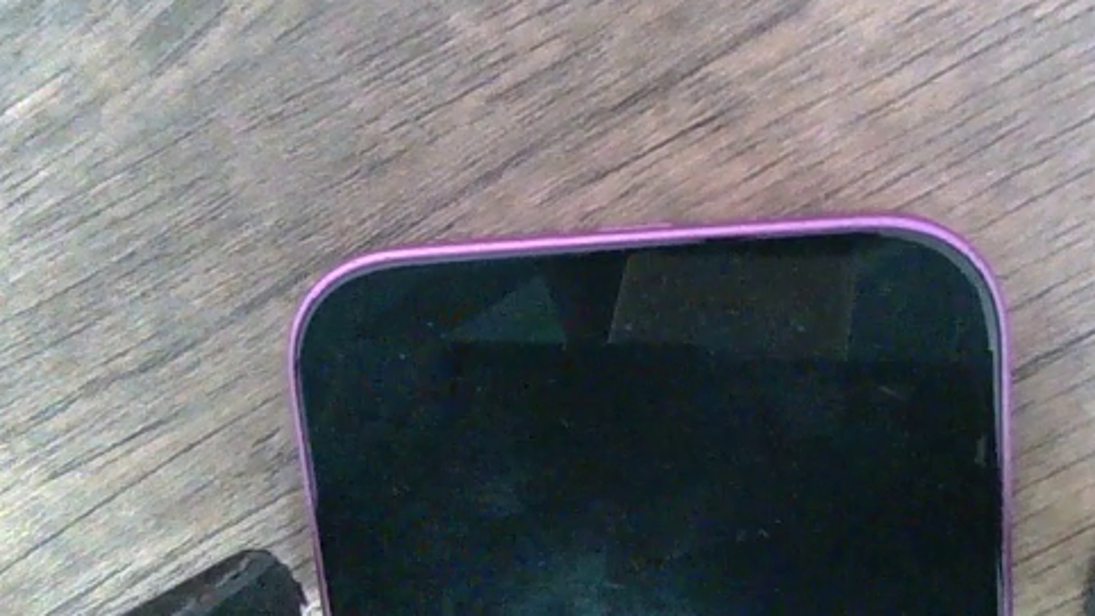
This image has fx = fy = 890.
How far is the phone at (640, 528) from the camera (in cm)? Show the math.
Physical span ≈ 7.0 cm
Edge pixels: (318, 532), (1002, 524)
Apparent span = √((1002 - 318)² + (532 - 524)²) = 684 px
Depth = focal length × physical span / apparent span = 890 × 7.0 / 684 = 9.1 cm
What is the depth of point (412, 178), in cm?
9.2
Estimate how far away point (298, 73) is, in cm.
9.0
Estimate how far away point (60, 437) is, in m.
0.10
